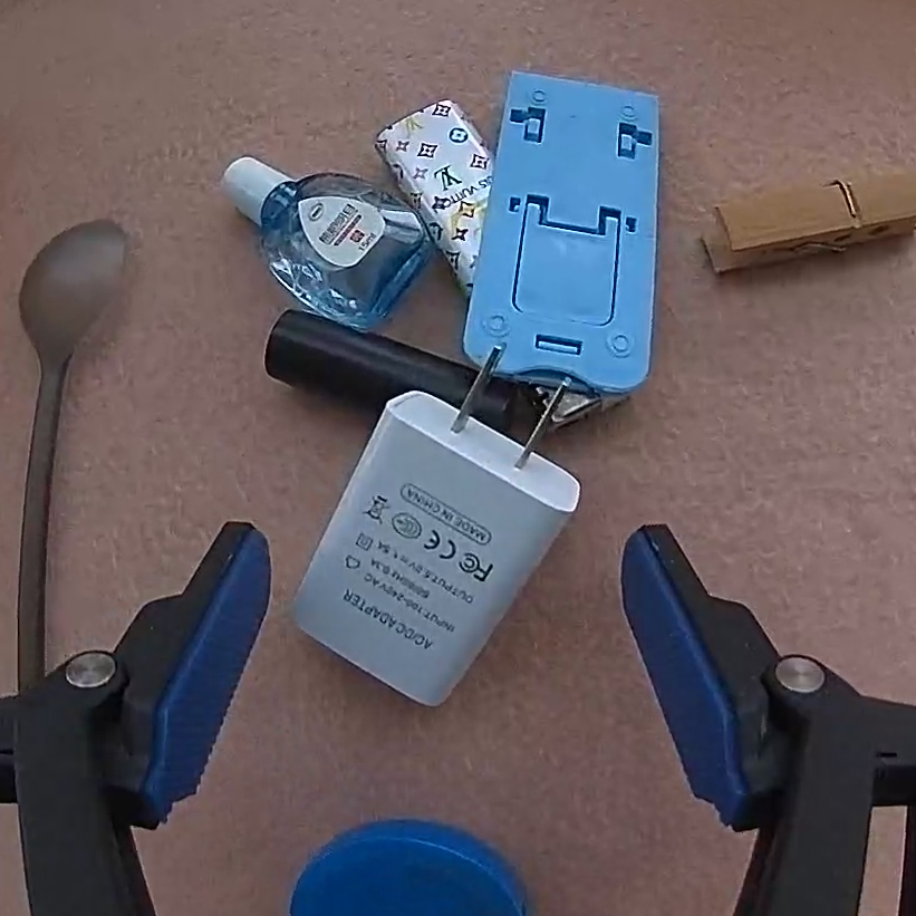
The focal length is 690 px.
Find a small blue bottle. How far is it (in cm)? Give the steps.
Location: (343, 244)
Edge pixels: (279, 280), (355, 177)
Apparent span = √((355 - 279)² + (280 - 177)²) = 128 px
Actual span ≈ 2.9 cm
Depth = focal length · actual span / apparent span = 690 · 2.9 / 128 = 15.6 cm
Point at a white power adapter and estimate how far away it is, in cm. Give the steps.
Location: (442, 521)
Edge pixels: (344, 491), (514, 596)
Apparent span = √((514 - 344)² + (596 - 491)²) = 200 px
Actual span ≈ 3.4 cm
Depth = focal length · actual span / apparent span = 690 · 3.4 / 200 = 11.7 cm
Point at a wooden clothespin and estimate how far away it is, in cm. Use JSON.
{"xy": [777, 224], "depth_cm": 13.6}
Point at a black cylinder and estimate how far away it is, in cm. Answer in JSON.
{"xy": [318, 355], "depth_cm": 14.0}
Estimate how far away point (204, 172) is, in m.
0.176
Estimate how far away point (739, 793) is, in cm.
6.1
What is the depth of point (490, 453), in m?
0.114
